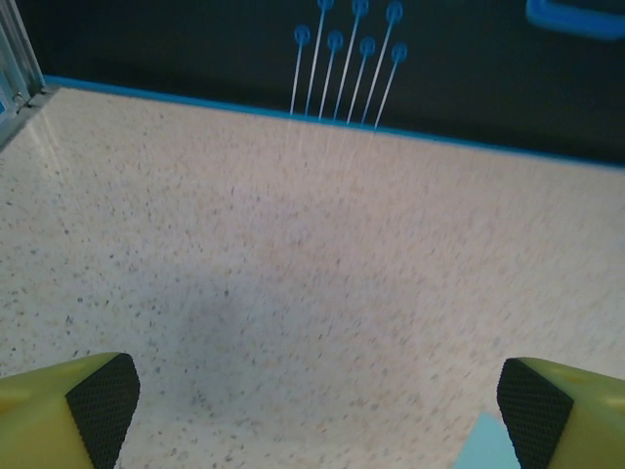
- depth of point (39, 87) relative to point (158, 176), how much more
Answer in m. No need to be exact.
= 0.08
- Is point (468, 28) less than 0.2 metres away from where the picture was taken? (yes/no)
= no
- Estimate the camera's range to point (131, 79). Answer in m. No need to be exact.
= 0.46
